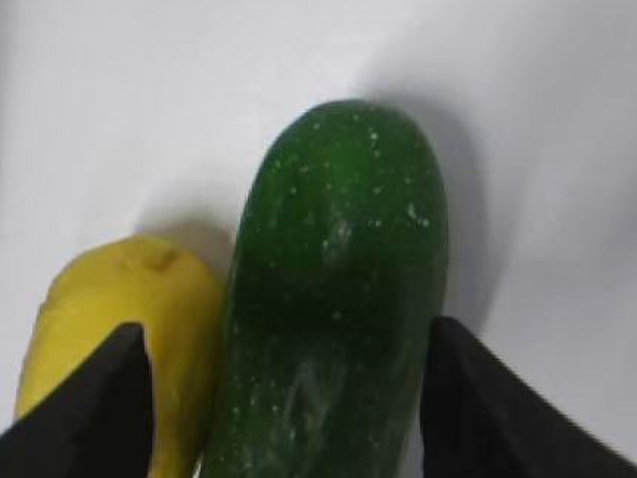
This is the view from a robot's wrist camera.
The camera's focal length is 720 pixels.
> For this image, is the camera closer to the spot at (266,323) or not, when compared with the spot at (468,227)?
Yes.
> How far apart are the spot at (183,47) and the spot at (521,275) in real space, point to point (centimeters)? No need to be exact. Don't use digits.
Ten centimetres.
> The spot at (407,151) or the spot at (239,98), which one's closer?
The spot at (407,151).
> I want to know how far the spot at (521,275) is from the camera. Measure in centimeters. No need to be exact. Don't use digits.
Seventeen centimetres.
